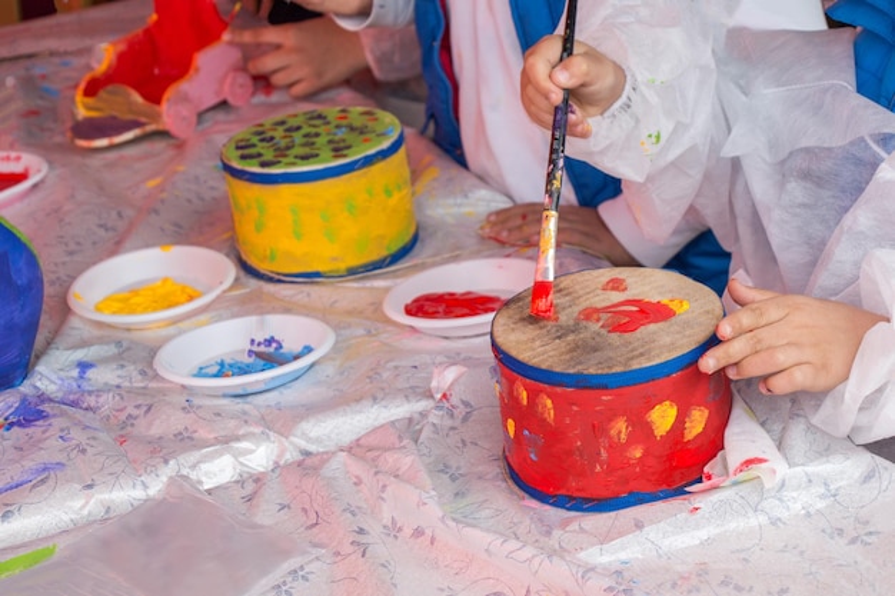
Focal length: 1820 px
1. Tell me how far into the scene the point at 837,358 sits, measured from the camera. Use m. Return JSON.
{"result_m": 1.126}
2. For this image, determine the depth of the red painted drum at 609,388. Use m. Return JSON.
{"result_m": 1.082}
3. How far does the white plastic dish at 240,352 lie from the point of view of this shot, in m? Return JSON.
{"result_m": 1.388}
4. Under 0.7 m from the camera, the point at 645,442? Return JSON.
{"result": false}
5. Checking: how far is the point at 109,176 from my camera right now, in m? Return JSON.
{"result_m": 1.755}
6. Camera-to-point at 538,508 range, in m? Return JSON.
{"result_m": 1.140}
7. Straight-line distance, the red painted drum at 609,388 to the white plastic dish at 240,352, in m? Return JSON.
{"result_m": 0.398}
